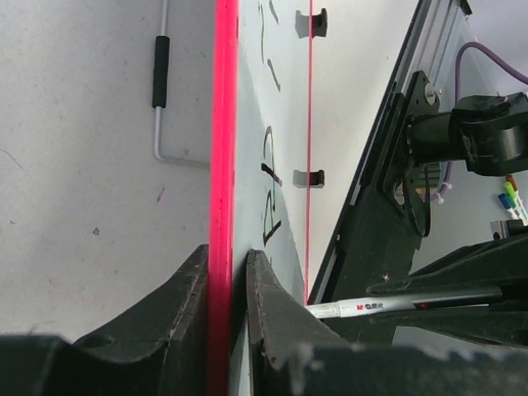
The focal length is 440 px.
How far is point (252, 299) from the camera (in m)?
0.10
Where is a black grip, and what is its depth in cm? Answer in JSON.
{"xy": [162, 42], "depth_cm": 33.0}
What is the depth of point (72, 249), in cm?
28.3
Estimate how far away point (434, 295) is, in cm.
24.7
